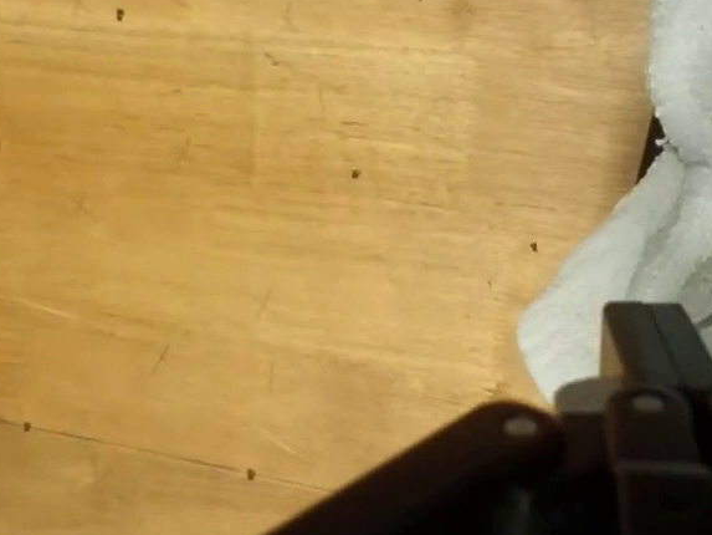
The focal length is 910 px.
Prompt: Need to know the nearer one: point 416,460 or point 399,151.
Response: point 416,460

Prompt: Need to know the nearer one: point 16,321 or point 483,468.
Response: point 483,468

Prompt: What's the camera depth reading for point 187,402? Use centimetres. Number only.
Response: 49.7

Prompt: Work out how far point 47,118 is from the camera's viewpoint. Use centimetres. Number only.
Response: 49.3

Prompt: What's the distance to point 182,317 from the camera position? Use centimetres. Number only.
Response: 48.8

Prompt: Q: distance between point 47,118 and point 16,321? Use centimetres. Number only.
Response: 11.3

